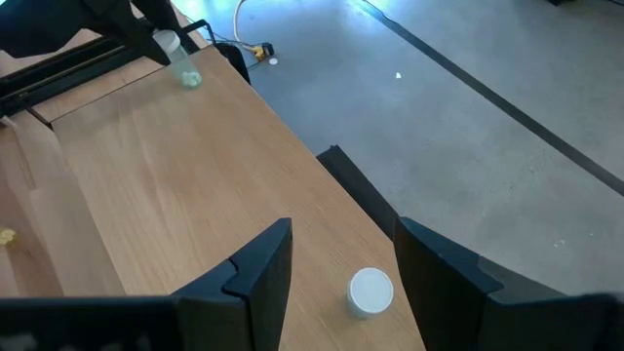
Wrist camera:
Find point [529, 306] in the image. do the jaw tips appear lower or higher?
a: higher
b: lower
a
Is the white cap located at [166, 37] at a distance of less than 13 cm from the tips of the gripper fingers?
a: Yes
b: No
b
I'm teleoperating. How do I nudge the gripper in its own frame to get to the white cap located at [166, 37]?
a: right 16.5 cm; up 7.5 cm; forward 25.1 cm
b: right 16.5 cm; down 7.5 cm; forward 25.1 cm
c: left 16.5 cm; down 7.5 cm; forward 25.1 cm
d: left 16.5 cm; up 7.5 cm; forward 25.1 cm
d
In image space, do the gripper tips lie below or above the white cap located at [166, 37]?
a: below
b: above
a
